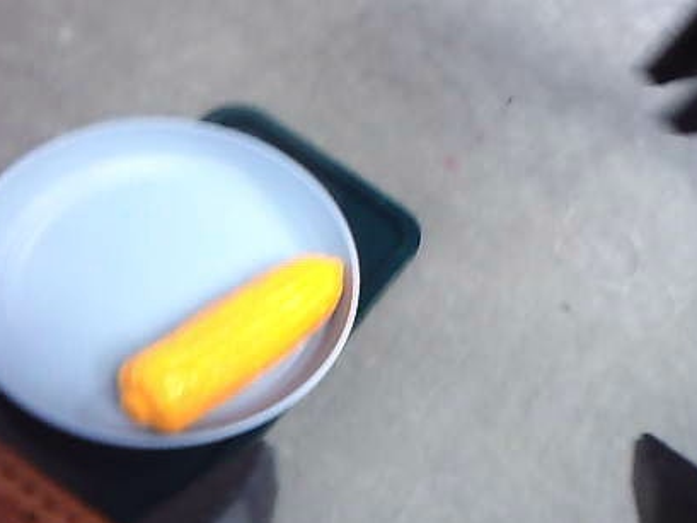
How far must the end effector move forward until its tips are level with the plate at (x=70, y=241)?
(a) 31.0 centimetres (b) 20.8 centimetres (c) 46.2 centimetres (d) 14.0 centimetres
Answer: a
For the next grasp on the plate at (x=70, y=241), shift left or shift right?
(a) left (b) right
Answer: a
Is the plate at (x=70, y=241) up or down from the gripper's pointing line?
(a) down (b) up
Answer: a
